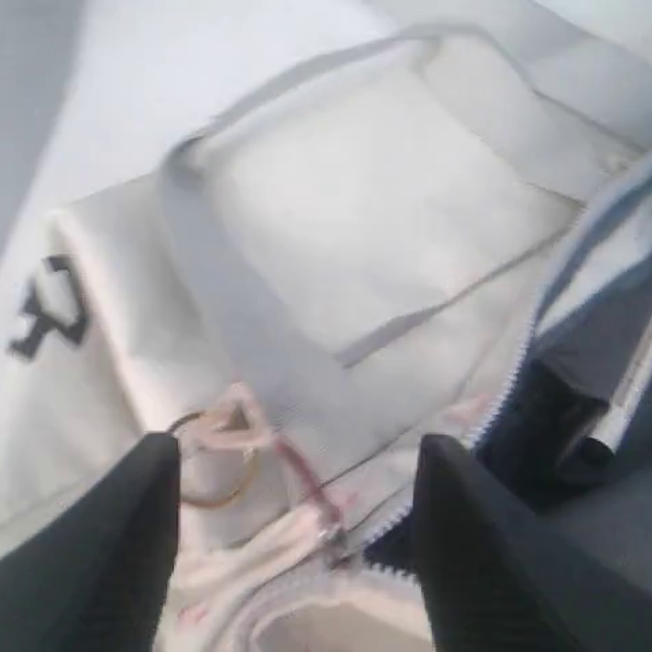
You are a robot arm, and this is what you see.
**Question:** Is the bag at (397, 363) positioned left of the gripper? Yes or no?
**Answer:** No.

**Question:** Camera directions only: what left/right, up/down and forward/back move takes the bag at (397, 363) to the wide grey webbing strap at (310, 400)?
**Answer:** Left by 3.5 centimeters, down by 0.9 centimeters, back by 3.6 centimeters.

